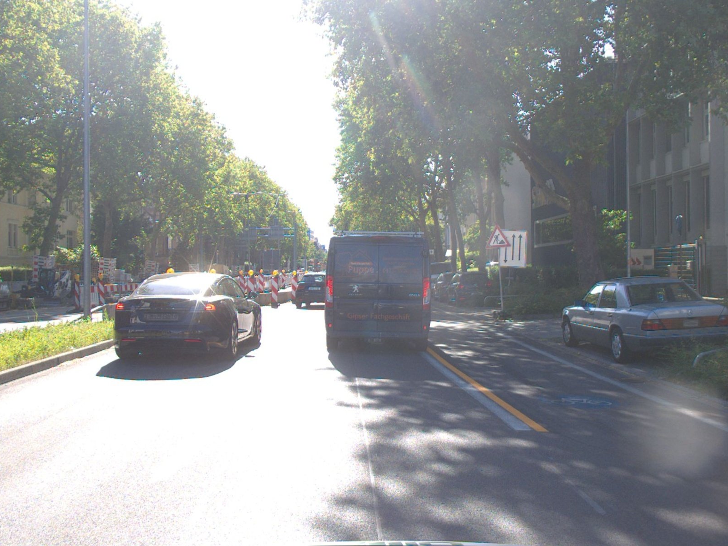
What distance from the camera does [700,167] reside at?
33.3 m

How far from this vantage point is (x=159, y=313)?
448 inches

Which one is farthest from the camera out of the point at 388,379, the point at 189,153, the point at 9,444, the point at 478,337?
the point at 189,153

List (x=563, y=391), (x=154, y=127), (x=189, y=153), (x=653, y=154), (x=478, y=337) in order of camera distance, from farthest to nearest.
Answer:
(x=189, y=153), (x=154, y=127), (x=653, y=154), (x=478, y=337), (x=563, y=391)

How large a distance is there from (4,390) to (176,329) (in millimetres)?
2704

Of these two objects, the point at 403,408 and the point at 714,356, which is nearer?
the point at 403,408

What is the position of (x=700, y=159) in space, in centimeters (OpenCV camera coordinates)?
(1562, -502, 3402)

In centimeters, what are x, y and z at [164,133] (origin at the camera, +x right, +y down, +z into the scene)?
(-1328, -889, 4893)

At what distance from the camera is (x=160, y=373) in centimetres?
1096

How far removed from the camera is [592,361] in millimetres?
13407

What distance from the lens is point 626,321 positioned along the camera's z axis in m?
12.9

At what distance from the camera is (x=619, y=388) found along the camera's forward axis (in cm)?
1024

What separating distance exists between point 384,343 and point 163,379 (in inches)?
169

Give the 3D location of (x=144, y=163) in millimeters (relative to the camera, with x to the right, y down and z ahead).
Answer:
(-16821, -8004, 56198)

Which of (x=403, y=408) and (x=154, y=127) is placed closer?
(x=403, y=408)

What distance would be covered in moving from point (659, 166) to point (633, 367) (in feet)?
93.2

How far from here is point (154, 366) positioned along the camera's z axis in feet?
38.6

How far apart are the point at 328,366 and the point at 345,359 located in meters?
1.26

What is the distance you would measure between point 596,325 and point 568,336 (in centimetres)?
185

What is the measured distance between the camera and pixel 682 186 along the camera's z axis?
35884 millimetres

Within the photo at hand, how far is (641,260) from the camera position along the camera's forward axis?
34.0m

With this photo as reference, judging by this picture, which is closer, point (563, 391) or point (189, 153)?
point (563, 391)

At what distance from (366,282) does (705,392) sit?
595 cm
